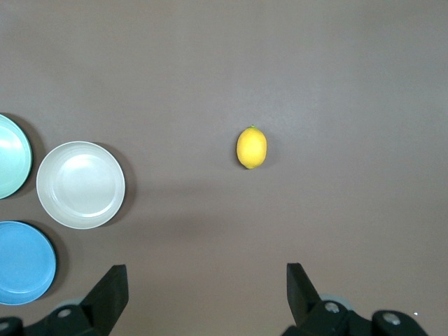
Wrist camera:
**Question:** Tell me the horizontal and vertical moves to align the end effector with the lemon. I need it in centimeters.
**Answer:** right 7.1 centimetres; up 6.5 centimetres

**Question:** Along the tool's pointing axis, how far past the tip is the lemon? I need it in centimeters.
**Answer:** 40.8 centimetres

